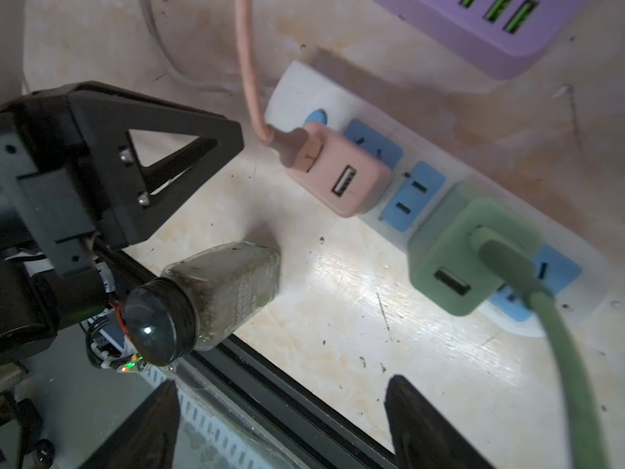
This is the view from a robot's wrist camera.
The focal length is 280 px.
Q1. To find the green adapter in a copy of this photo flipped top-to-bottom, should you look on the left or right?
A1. right

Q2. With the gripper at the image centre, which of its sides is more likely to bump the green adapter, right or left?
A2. right

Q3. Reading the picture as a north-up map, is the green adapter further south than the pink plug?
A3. yes

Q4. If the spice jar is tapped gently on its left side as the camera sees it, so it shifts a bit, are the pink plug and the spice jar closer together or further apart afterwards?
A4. closer together

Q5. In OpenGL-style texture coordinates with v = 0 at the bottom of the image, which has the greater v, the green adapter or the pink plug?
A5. the pink plug

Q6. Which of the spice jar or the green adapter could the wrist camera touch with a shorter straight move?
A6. the green adapter

